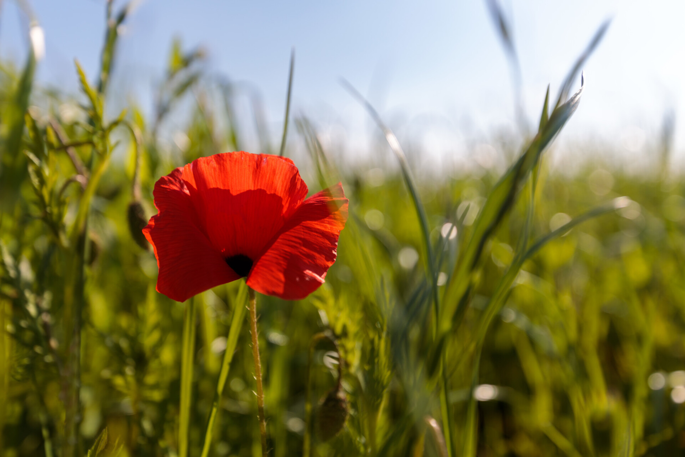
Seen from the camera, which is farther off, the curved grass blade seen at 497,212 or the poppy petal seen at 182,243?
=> the curved grass blade
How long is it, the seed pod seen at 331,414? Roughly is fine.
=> 22mm
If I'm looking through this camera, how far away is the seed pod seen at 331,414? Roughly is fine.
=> 204mm
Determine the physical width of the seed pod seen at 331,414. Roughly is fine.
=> 11mm
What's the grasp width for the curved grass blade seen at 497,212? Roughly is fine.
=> 9mm
